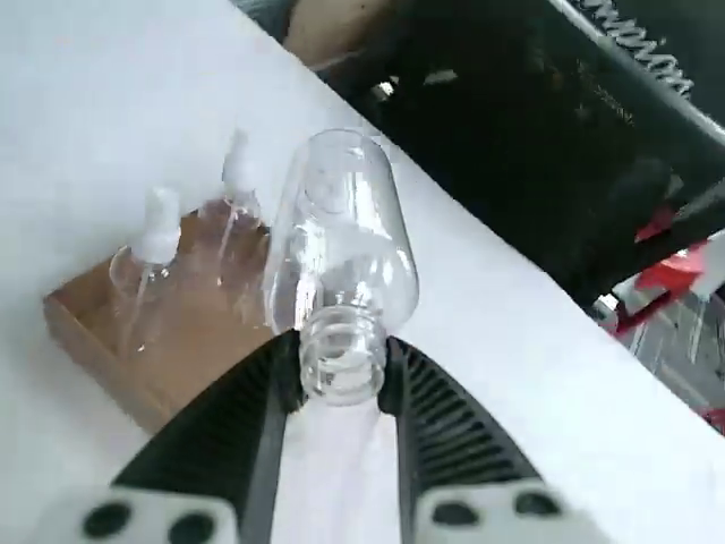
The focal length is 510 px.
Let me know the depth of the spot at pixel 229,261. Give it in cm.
39.5 centimetres.
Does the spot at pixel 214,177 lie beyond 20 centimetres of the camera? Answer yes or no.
Yes.
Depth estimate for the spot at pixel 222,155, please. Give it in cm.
47.4 centimetres.
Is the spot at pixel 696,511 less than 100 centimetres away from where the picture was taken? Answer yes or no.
Yes.
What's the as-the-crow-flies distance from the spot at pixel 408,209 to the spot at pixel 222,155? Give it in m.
0.186 metres.
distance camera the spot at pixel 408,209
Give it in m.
0.519 metres.
